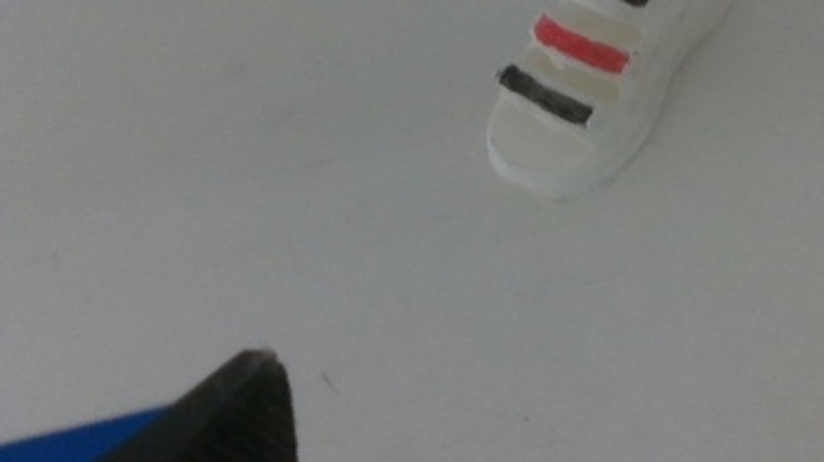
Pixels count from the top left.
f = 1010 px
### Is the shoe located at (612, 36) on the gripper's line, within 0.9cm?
No.

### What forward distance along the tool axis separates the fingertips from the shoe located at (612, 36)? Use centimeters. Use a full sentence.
The gripper's remaining advance to be level with the shoe located at (612, 36) is 24.1cm.

